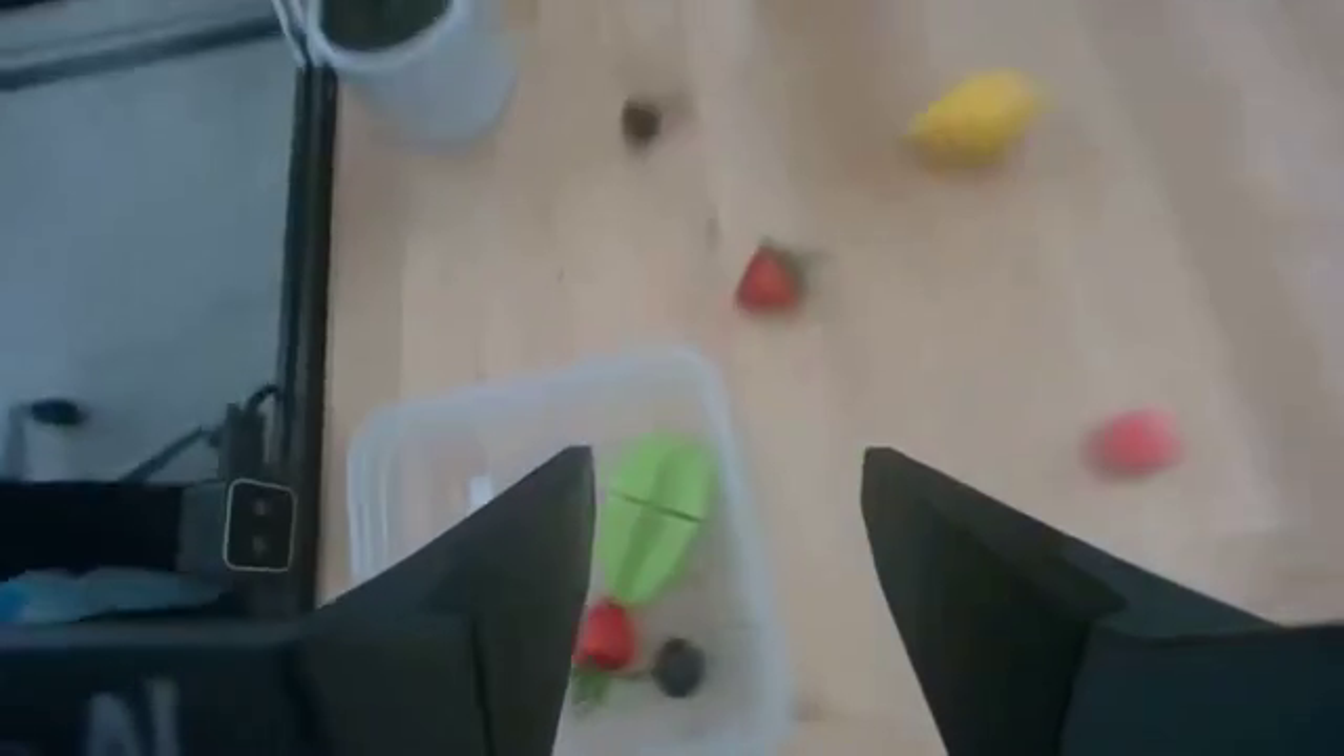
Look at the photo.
Please report the distance between the lens and the strawberry near <771, 276>. Use centimeters. -> 35.4 centimetres
For a two-finger grasp, how wide is the strawberry near <771, 276>? Use centimeters. -> 3.1 centimetres
